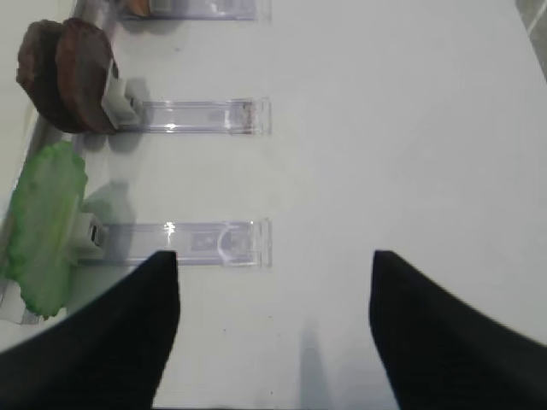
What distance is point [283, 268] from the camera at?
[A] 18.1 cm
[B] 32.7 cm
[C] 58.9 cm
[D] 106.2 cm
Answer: B
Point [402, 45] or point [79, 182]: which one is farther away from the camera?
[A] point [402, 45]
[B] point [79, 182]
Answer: A
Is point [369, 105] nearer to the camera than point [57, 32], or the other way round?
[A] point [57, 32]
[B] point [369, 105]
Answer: A
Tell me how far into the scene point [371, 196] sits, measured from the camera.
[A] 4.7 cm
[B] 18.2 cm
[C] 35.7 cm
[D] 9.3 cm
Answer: C
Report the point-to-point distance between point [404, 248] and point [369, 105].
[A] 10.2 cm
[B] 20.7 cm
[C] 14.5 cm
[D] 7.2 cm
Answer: C
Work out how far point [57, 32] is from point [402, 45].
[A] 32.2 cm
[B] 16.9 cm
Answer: A
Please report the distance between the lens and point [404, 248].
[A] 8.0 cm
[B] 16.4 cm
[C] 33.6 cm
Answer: C
